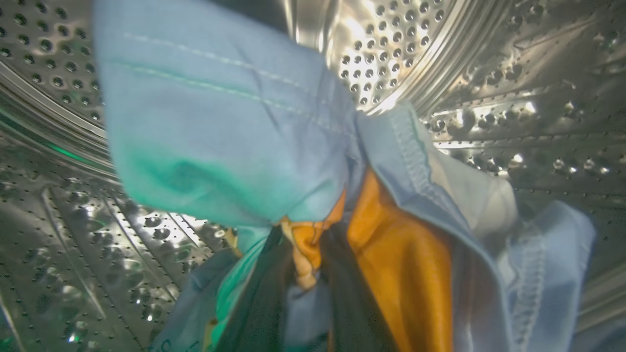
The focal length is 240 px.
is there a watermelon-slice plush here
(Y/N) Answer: N
